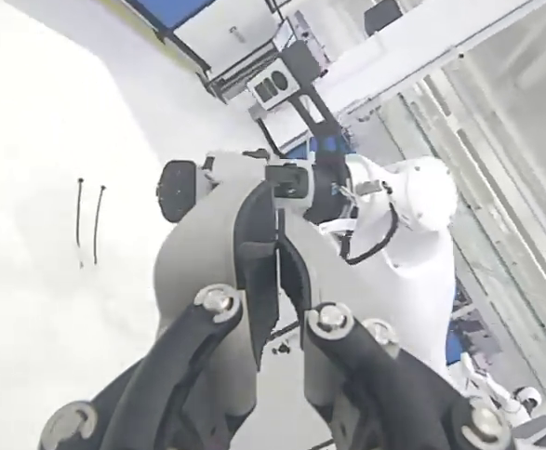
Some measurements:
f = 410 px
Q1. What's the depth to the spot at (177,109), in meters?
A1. 2.038 m, roughly.

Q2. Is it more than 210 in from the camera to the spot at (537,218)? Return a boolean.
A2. false

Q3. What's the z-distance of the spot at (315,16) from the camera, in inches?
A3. The depth is 146.0 in.

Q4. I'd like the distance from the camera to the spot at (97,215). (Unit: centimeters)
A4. I'd estimate 48.1 cm.

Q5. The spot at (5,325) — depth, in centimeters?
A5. I'd estimate 32.6 cm.

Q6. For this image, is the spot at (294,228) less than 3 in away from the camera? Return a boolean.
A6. false

